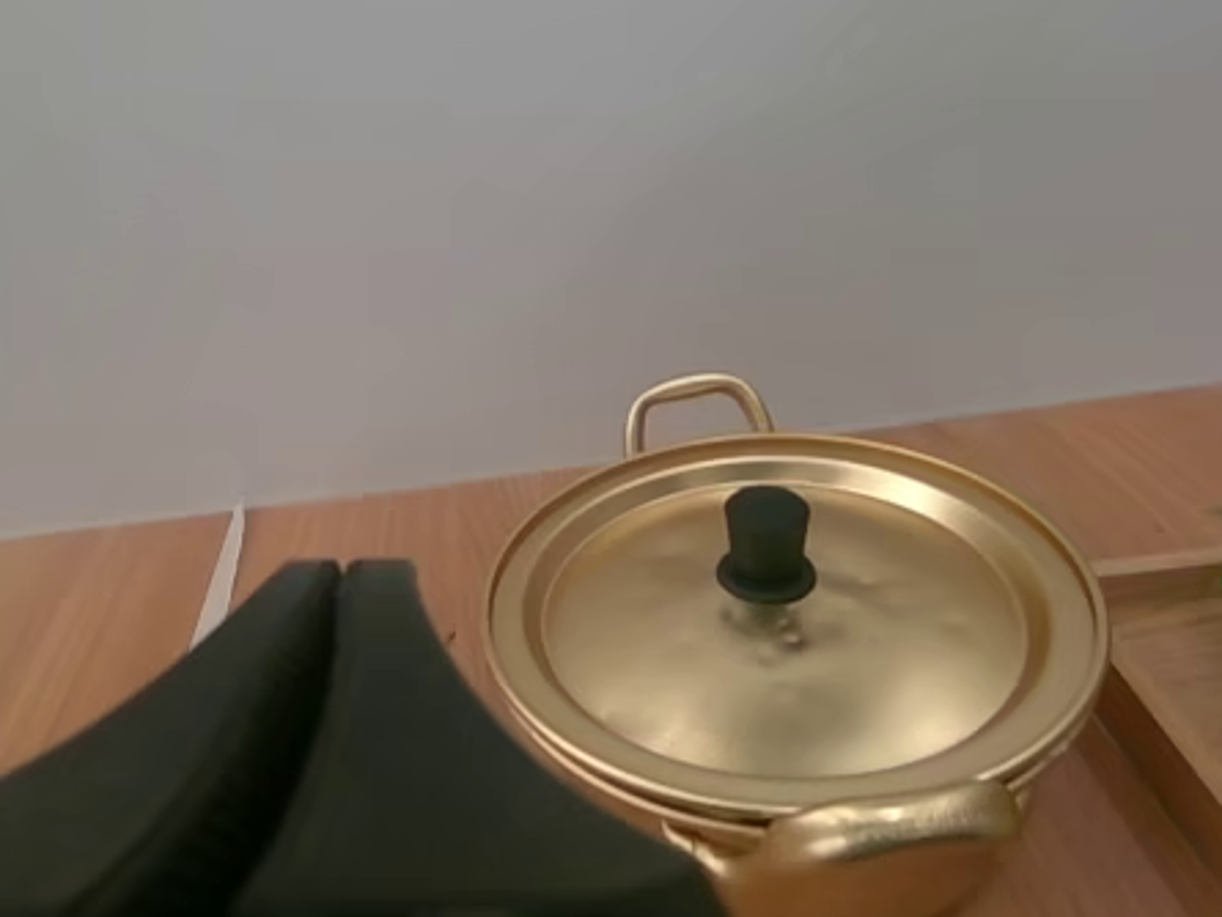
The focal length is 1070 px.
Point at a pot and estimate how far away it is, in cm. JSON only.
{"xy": [814, 652], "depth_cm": 28.5}
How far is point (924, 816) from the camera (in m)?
0.214
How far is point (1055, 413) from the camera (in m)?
0.516
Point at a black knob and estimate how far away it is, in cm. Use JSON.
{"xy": [764, 569], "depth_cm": 30.2}
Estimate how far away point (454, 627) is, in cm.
43.7
